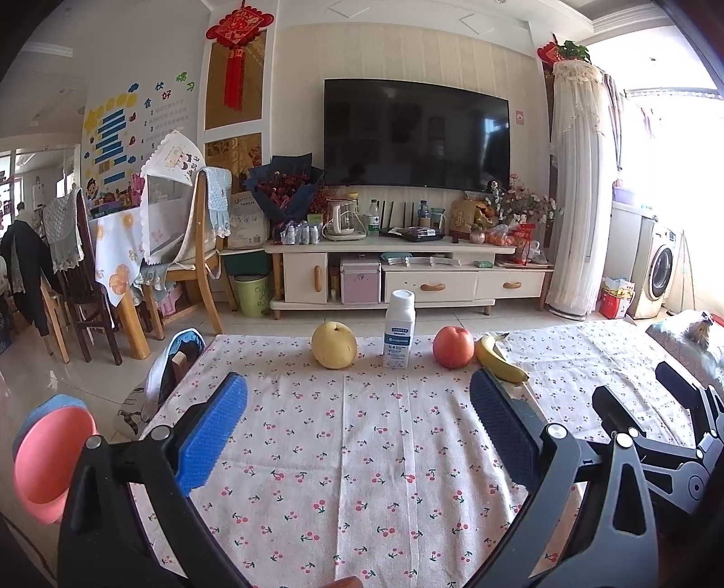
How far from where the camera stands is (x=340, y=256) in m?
1.52

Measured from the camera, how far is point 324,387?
42.9 centimetres

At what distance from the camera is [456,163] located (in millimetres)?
1509

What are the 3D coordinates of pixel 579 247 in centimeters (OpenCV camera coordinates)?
(140.2, -30.3, 132.2)

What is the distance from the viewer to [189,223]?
1.13 m

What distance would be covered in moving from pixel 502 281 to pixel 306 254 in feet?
3.82

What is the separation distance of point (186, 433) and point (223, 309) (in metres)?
1.84

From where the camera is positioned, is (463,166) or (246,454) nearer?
(246,454)

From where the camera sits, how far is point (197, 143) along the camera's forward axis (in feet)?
4.66

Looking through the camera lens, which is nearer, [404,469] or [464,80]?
[404,469]

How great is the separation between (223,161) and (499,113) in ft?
5.99

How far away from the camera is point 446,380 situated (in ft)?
1.43

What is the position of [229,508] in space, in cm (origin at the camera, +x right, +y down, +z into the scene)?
(-14.2, 23.5, 21.5)

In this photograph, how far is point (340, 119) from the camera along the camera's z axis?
1.39 metres

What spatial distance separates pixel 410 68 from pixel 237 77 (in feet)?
3.67

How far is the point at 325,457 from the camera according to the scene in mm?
300

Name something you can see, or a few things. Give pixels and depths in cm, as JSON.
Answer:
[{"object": "white cherry-print cloth", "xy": [376, 452], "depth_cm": 30.9}]

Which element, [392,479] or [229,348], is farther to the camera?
[229,348]
